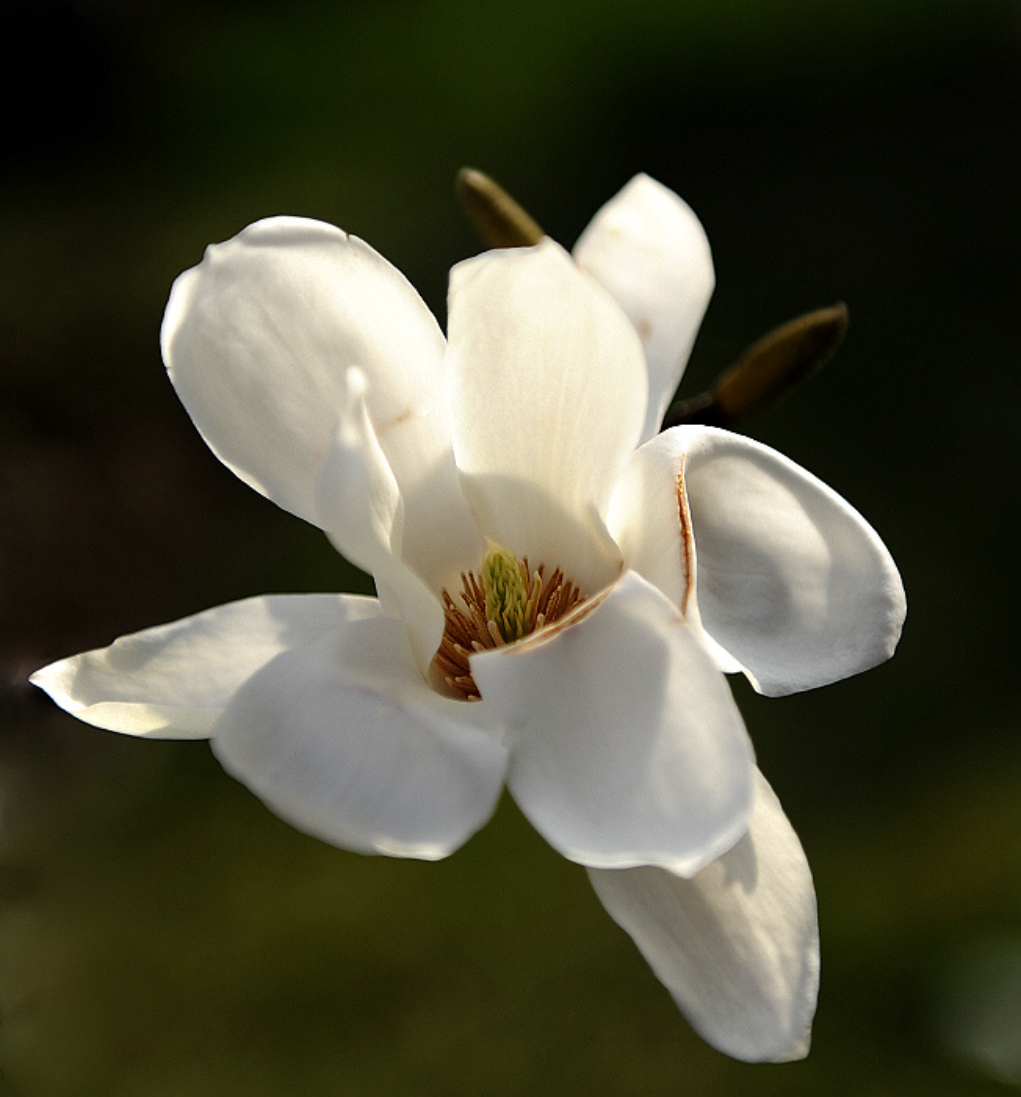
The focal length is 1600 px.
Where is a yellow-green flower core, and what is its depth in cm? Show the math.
Location: (497, 613)
Opposite edges: (436, 669), (558, 568)
Apparent span = sqrt((558 - 436)^2 + (669 - 568)^2) = 158 px
Actual span: about 2.3 cm
Distance = focal length * actual span / apparent span = 1600 * 2.3 / 158 = 23.3 cm
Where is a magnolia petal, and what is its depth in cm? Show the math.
Location: (541, 400)
Opposite edges: (525, 249), (566, 569)
Apparent span = sqrt((566 - 525)^2 + (569 - 249)^2) = 323 px
Actual span: about 4.4 cm
Distance = focal length * actual span / apparent span = 1600 * 4.4 / 323 = 21.8 cm
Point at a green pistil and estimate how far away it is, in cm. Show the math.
Location: (506, 593)
Opposite edges: (494, 543), (515, 638)
Apparent span = sqrt((515 - 494)^2 + (638 - 543)^2) = 97 px
Actual span: about 1.4 cm
Distance = focal length * actual span / apparent span = 1600 * 1.4 / 97 = 23.1 cm
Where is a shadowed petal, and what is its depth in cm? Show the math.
Location: (191, 663)
Opposite edges: (63, 707), (373, 600)
Apparent span = sqrt((373 - 63)^2 + (707 - 600)^2) = 328 px
Actual span: about 4.4 cm
Distance = focal length * actual span / apparent span = 1600 * 4.4 / 328 = 21.5 cm
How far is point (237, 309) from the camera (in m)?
0.213
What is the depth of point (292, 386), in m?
0.217
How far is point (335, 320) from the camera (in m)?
0.216
